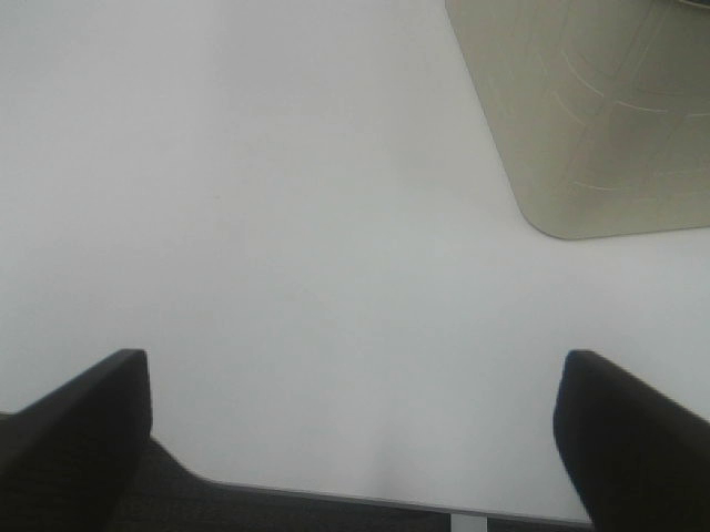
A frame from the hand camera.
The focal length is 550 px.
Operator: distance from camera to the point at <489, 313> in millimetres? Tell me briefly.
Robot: 365 mm, roughly.
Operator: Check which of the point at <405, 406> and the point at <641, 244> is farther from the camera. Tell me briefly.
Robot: Probably the point at <641, 244>.
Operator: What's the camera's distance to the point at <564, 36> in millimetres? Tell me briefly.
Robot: I'd say 291 mm.
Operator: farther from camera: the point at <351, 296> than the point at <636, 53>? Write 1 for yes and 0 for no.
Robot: 1
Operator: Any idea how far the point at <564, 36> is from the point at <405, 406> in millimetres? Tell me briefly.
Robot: Close to 222 mm.
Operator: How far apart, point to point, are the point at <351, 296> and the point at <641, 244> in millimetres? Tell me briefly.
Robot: Somewhere around 211 mm.
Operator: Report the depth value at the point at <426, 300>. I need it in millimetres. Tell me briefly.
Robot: It's roughly 368 mm from the lens.
